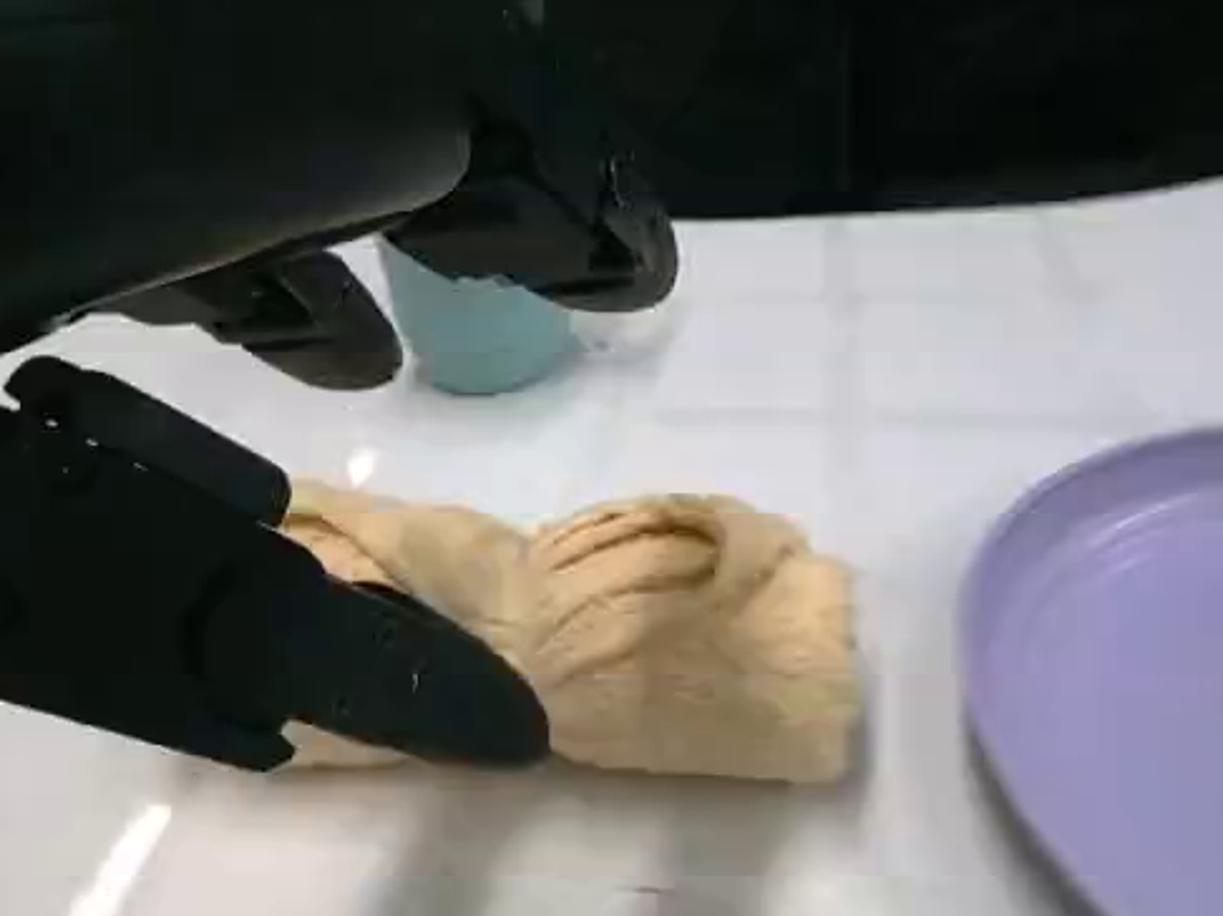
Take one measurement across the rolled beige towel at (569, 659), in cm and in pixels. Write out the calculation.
Real span ≈ 5.8 cm
Endpoints: (563, 755), (579, 511)
Apparent span = √((579 - 563)² + (755 - 511)²) = 245 px
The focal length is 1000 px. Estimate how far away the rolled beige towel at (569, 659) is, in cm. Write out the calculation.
Depth = focal length · real span / apparent span = 1000 · 5.8 / 245 = 23.7 cm
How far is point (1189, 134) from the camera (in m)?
0.674
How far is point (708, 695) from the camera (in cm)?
21.6
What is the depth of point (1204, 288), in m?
0.377
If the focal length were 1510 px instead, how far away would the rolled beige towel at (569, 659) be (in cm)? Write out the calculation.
Depth = focal length · real span / apparent span = 1510 · 5.8 / 245 = 35.7 cm
